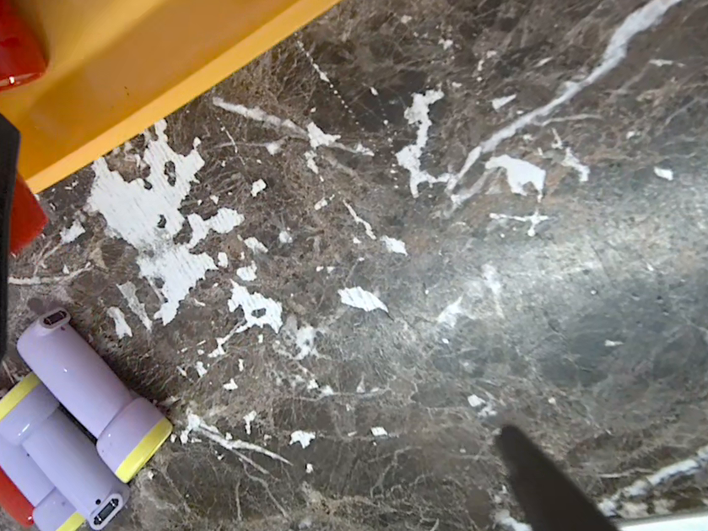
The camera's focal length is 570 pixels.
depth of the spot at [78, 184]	13.7 in
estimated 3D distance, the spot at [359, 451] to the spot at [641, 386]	5.6 in
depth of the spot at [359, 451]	12.9 in
